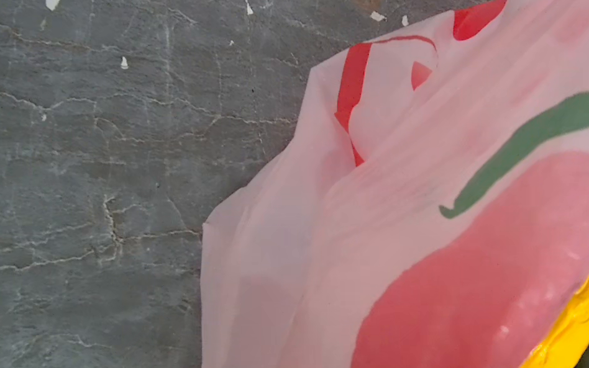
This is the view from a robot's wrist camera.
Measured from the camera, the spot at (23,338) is 15.1 cm away.
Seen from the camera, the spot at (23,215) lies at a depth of 15.8 cm.
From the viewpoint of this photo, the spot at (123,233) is 16.1 cm away.
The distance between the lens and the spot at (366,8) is 19.2 cm.
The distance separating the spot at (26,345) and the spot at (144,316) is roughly 3.5 cm.
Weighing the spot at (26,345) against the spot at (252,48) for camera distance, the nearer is the spot at (26,345).
